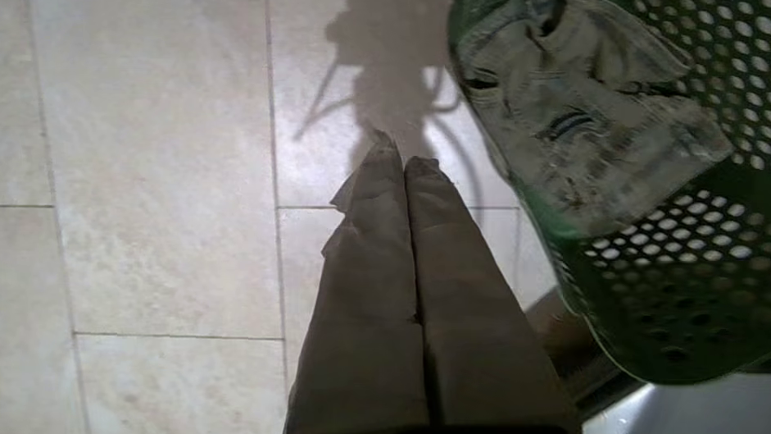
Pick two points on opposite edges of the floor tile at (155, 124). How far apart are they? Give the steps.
Actual span ≈ 32.0 cm
Opposite edges: (48, 130), (268, 119)
Apparent span = √((268 - 48)² + (130 - 119)²) = 220 px
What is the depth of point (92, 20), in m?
0.712
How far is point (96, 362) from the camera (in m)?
0.822
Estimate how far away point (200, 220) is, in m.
0.757
